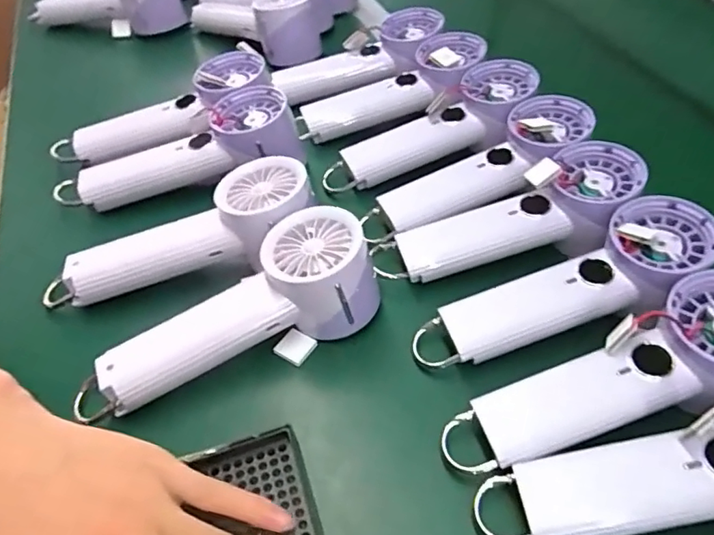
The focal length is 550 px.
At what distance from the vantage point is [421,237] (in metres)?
0.39

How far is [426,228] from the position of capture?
1.288 feet

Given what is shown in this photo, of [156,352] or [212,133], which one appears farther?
[212,133]

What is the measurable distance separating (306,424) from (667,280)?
0.23 metres

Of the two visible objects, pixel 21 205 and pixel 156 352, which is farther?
pixel 21 205

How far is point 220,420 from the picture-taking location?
342 mm

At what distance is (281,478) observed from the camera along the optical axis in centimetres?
28.7

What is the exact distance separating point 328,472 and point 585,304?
7.27 inches

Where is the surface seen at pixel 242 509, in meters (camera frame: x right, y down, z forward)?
(-0.053, 0.113, 0.258)

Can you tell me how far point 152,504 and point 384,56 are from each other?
1.449 ft

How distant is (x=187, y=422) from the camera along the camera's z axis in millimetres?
340

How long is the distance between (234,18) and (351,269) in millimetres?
435

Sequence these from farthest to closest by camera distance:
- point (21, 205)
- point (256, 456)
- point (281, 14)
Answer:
1. point (21, 205)
2. point (281, 14)
3. point (256, 456)

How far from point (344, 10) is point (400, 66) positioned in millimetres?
208

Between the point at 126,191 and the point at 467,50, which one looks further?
the point at 467,50

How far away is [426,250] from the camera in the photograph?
1.263 feet

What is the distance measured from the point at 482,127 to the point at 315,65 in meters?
0.20

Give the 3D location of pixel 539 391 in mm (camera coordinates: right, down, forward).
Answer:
(101, 69, 297)

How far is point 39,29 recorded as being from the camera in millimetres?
687

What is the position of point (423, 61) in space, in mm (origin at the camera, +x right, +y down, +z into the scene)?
(60, -186, 489)

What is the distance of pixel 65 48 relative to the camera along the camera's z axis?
68.7 cm

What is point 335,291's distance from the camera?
323 mm

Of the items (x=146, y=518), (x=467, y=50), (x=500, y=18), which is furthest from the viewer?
(x=500, y=18)
